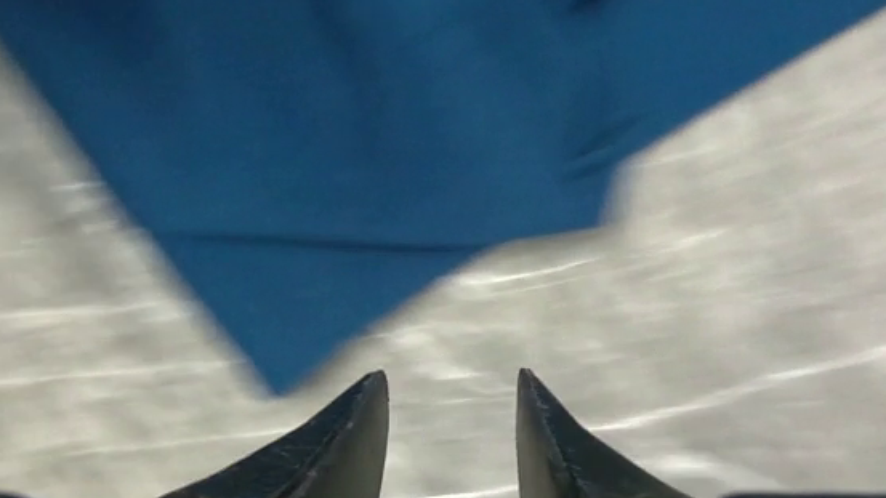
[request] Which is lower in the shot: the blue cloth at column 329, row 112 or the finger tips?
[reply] the finger tips
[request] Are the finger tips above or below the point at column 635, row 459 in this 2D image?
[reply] above
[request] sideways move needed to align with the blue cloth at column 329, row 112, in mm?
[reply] left by 57mm
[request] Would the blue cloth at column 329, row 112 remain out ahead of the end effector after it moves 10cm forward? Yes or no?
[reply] yes
